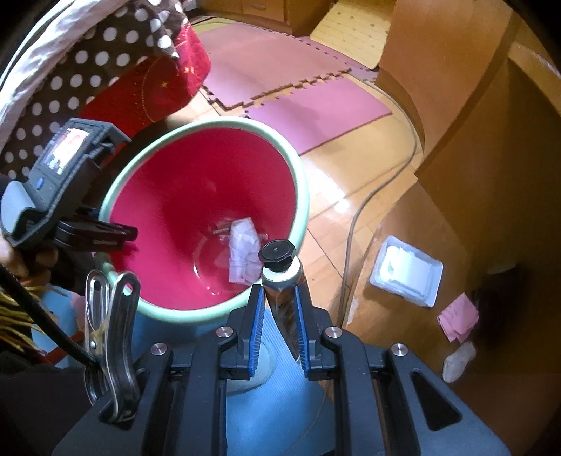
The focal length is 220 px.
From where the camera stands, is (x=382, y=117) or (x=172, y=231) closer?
(x=172, y=231)

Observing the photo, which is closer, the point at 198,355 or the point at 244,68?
the point at 198,355

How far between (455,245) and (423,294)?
0.499ft

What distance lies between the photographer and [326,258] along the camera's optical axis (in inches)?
17.56

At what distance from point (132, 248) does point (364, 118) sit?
69.2cm

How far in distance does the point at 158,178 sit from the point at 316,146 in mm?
410

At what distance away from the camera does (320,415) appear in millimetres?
328

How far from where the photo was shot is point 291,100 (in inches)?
23.49

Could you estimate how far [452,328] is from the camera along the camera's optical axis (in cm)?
24.8

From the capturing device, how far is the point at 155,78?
309 mm

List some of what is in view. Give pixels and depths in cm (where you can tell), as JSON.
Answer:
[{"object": "white scrap", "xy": [458, 360]}, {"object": "cable", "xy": [354, 218]}, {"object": "white tray", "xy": [407, 275], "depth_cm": 27.9}, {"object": "black cap", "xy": [281, 267], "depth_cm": 10.9}]

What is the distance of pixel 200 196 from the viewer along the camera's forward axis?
1.115 feet

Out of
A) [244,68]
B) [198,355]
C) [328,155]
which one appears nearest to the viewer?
[198,355]

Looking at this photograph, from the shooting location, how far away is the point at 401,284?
0.28 meters

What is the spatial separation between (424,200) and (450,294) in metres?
0.19

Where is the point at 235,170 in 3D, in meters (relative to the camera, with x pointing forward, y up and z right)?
(0.304, 0.094, -0.067)

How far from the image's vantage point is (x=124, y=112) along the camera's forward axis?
0.33m

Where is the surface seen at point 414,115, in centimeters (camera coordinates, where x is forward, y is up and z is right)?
(53.6, 39.9, 44.8)
